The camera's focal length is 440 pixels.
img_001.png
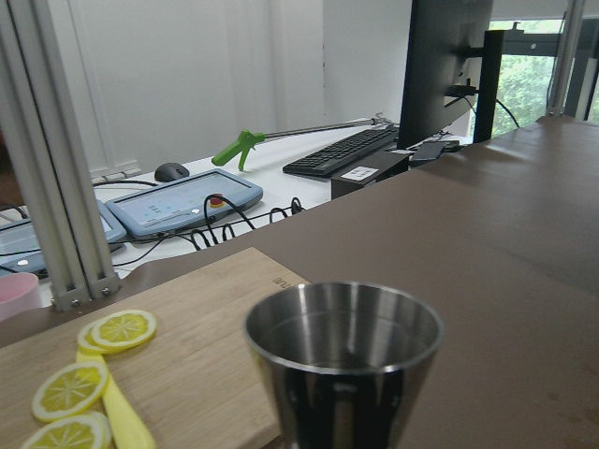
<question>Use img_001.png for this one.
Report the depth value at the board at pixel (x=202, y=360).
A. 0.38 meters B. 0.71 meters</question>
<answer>A.</answer>
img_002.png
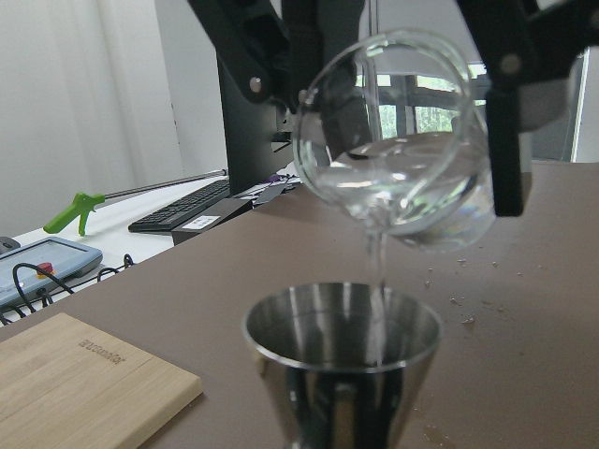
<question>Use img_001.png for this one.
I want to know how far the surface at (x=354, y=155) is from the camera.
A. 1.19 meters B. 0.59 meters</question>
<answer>A.</answer>
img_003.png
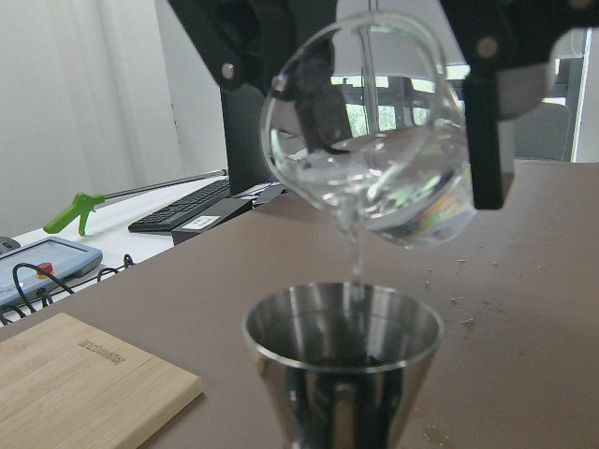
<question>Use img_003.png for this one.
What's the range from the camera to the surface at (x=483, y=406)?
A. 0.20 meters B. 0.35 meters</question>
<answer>B.</answer>
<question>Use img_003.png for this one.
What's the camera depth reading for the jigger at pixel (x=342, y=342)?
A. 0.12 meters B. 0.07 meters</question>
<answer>A.</answer>
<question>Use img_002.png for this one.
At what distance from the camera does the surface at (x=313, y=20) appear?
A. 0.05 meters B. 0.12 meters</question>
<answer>B.</answer>
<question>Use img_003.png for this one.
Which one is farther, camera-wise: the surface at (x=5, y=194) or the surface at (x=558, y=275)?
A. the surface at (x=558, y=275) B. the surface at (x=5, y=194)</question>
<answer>B.</answer>
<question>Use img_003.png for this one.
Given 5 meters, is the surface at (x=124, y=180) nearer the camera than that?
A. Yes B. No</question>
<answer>A.</answer>
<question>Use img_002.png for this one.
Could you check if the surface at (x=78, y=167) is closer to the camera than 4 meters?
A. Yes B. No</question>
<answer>A.</answer>
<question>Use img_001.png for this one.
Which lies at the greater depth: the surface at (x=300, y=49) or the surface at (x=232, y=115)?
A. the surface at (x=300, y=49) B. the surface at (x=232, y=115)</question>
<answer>B.</answer>
